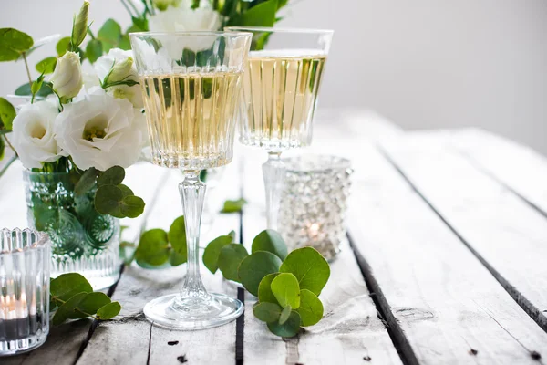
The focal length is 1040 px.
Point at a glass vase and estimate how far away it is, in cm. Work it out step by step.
Location: (74, 228)
Edge pixels: (29, 171), (113, 283)
Apparent size = √((113 − 29)² + (283 − 171)²) = 140 px
True size ≈ 10.5 cm
Distance = focal length × true size / apparent size = 1040 × 10.5 / 140 = 78.0 cm
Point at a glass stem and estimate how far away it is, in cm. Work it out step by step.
Location: (192, 236)
Edge pixels: (191, 171), (191, 305)
Apparent size = 305 − 171 = 134 px
True size ≈ 9.5 cm
Distance = focal length × true size / apparent size = 1040 × 9.5 / 134 = 73.7 cm
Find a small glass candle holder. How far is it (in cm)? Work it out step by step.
Location: (314, 203)
Edge pixels: (312, 246), (318, 155)
Apparent size = √((318 − 312)² + (246 − 155)²) = 91 px
True size ≈ 7.6 cm
Distance = focal length × true size / apparent size = 1040 × 7.6 / 91 = 86.9 cm
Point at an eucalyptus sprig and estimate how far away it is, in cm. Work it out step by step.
Location: (78, 300)
Edge pixels: (49, 291), (118, 311)
Apparent size = √((118 − 49)² + (311 − 291)²) = 72 px
True size ≈ 4.9 cm
Distance = focal length × true size / apparent size = 1040 × 4.9 / 72 = 70.8 cm
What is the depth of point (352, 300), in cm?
76.3
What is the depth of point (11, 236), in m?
0.690
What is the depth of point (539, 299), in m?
0.755
